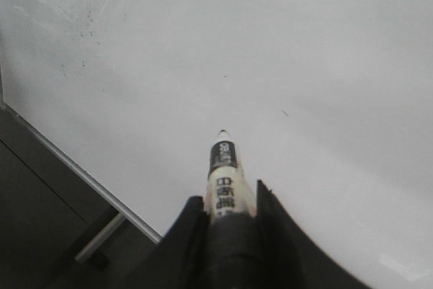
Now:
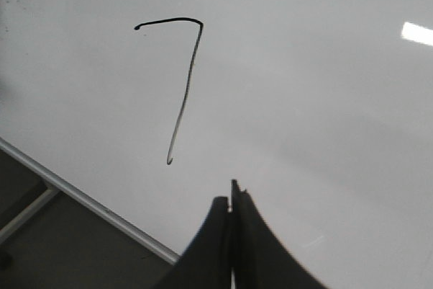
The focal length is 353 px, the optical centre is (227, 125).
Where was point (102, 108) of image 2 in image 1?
[180, 155]
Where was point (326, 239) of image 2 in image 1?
out of view
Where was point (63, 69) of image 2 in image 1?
[140, 111]
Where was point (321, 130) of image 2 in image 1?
out of view
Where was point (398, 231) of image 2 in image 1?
out of view
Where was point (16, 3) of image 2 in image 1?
[91, 41]
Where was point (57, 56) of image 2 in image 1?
[133, 97]
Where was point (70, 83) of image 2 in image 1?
[146, 126]
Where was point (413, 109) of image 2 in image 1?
out of view
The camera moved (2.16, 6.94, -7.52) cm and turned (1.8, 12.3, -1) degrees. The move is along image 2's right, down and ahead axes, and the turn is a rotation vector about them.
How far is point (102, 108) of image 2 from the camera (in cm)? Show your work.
Match in image 1: (180, 155)
Lens distortion: small
Without the rotation = (180, 155) rotated by (-1.8, -12.3, 1) degrees = (98, 167)
Disparity in y = 167 − 108 = 59 px
Pixels from centre = 167 − 125 = 42 px
Depth = (focal length × move down − pixels from centre × move ahead) / disparity = (353 × 6.94 − 42 × (-7.52)) / 59 = (2449.82 − (-315.84)) / 59 = 2765.66 / 59 = 46.9 cm
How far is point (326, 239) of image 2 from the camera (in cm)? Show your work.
Match in image 1: out of view, so can't triangulate
Depth ≈ 35.3 cm
